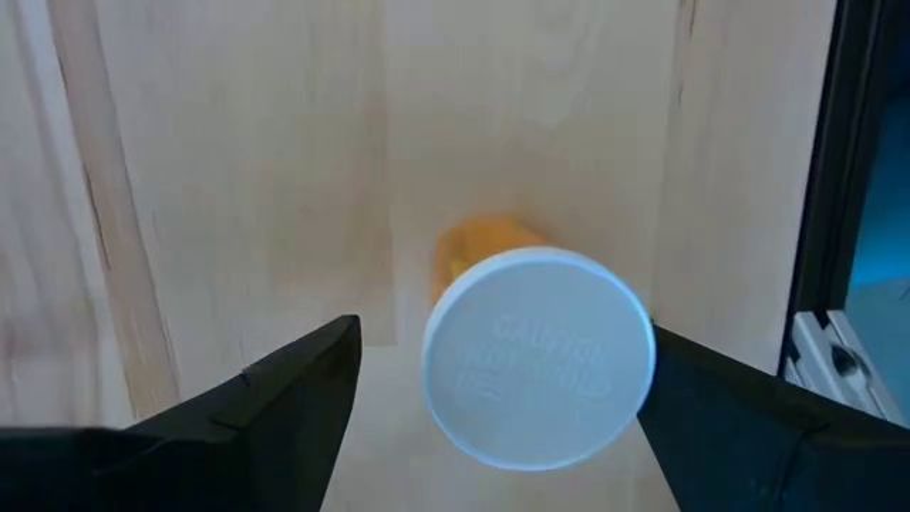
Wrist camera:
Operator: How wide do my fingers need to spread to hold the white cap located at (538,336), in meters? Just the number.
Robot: 0.043
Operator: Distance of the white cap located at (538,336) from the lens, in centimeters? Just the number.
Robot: 8.2
